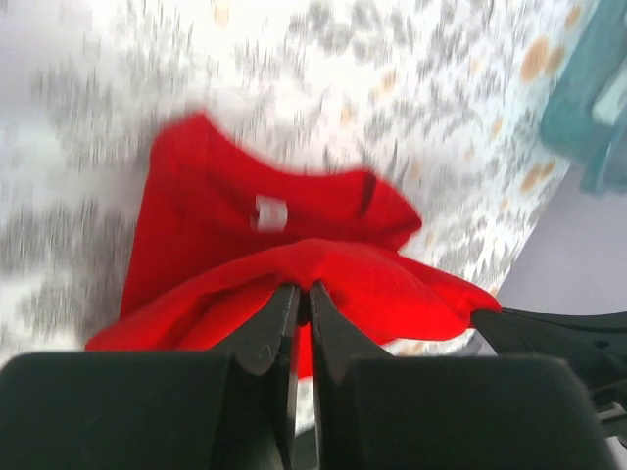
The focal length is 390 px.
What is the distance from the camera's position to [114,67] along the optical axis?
0.563 ft

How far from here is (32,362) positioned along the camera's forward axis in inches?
1.30

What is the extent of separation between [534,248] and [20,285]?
2.304 feet

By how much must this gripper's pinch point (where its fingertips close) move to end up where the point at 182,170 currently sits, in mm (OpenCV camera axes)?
(-66, -55, 60)

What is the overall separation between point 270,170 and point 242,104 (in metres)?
0.048

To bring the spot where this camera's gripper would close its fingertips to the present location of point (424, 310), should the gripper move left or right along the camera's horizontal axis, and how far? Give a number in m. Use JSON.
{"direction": "right", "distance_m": 0.074}

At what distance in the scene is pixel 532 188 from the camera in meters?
0.522

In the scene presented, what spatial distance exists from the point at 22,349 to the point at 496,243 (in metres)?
0.551

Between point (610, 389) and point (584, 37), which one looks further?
point (584, 37)

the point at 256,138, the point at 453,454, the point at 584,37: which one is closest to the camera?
the point at 453,454

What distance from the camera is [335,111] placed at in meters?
0.257

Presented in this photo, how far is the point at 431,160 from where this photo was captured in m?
0.350

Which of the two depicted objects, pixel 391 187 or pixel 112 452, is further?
pixel 391 187

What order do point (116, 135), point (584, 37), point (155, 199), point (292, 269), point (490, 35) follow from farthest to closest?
point (584, 37) > point (490, 35) > point (155, 199) > point (116, 135) > point (292, 269)

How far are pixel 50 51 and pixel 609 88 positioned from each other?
586mm

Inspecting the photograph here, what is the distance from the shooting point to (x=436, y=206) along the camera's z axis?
39.7cm

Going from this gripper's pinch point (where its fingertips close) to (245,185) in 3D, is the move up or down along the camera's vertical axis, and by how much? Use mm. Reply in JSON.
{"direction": "up", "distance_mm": 51}

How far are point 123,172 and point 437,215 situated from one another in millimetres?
316

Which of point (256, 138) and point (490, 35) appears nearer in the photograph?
point (256, 138)

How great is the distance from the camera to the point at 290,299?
0.375 feet

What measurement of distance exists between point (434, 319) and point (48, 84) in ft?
0.804

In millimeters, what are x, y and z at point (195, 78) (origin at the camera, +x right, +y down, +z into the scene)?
(-56, -81, 195)

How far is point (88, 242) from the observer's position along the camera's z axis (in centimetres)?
20.7

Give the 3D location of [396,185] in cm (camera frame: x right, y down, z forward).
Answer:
(8.0, -4.7, 33.9)

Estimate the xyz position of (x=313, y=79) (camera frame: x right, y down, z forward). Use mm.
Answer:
(4, -97, 235)

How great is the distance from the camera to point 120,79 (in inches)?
6.92

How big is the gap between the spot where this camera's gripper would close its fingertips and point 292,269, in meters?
0.007
